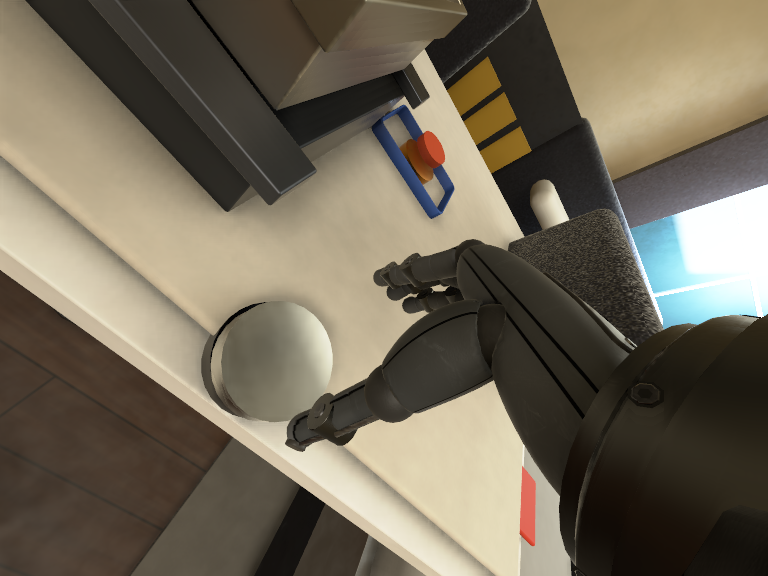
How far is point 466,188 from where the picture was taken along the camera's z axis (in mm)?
615

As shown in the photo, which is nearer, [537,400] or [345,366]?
[537,400]

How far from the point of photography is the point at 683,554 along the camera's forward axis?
0.100 feet

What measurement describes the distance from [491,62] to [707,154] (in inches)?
55.15

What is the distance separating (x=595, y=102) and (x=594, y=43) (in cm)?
31.4

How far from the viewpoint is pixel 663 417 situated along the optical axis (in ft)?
0.125

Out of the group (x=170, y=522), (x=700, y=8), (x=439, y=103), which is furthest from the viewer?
(x=700, y=8)

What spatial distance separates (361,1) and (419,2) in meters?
0.082

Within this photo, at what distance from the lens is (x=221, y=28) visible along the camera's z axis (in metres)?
0.155

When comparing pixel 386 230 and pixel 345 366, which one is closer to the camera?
pixel 345 366

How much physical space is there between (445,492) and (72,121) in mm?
418

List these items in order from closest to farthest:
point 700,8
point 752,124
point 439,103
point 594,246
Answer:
point 594,246, point 439,103, point 700,8, point 752,124

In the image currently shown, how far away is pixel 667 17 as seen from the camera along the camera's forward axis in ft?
5.047

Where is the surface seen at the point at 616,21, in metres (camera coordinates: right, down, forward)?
(1.292, -1.481, 1.611)

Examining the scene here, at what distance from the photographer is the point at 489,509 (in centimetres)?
35.3

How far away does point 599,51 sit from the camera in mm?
1705

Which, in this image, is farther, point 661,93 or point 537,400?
point 661,93

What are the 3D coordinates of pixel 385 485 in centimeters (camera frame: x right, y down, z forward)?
(0.1, 18.5, 27.2)

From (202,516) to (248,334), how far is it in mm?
859

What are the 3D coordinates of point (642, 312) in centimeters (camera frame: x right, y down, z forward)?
(34.3, 3.3, 38.5)

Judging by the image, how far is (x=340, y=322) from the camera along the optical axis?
26.7 centimetres

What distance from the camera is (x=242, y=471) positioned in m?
0.821

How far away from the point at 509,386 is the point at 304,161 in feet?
0.563
